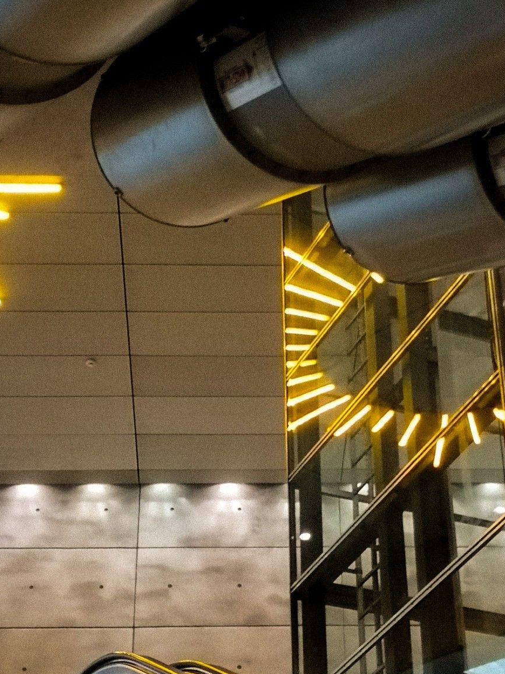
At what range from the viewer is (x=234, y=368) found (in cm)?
973

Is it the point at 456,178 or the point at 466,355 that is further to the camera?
the point at 466,355

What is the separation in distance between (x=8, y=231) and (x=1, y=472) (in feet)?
14.4

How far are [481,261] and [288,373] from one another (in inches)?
245

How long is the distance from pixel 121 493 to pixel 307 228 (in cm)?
440

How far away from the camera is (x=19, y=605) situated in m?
11.3

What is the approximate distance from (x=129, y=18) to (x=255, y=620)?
9596 mm

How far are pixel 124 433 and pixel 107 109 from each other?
7.68 m

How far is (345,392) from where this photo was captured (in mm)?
8403

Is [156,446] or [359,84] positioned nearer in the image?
[359,84]

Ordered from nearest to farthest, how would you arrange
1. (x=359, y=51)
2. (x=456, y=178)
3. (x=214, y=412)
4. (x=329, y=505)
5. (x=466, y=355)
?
(x=359, y=51) < (x=456, y=178) < (x=466, y=355) < (x=329, y=505) < (x=214, y=412)

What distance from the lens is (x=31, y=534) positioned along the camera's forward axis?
11.6 m

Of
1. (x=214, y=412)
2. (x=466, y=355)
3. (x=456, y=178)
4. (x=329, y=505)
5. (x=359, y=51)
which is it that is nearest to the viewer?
(x=359, y=51)

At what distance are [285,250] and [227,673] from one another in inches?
197

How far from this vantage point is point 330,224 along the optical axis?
3529 mm

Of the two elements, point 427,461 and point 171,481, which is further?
point 171,481

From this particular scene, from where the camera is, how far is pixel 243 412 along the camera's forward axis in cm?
1040

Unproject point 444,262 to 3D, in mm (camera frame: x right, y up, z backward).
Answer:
(585, 227, -3342)

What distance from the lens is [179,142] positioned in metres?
3.07

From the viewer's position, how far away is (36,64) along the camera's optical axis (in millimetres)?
2713

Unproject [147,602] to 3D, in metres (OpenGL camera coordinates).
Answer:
(-1.06, -2.69, -11.33)

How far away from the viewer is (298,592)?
8.80 m

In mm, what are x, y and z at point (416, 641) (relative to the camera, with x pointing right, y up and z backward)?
(981, -1825, -6623)
